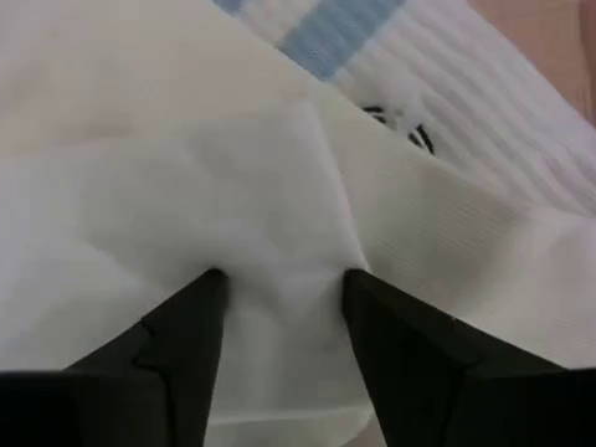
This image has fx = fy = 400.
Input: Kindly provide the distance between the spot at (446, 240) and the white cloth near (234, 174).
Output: I'd say 5.7 centimeters.
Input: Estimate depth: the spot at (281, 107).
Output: 9.6 centimeters from the camera.
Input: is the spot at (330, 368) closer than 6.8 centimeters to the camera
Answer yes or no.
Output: No.
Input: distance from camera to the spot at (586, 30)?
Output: That's 9.9 centimeters.
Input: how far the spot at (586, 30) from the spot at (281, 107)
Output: About 7.1 centimeters, straight-line.
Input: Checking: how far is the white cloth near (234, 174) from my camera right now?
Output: Somewhere near 10.0 centimeters.
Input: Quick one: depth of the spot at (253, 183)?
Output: About 10.0 centimeters.
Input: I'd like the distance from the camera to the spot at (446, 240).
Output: Roughly 10.8 centimeters from the viewpoint.
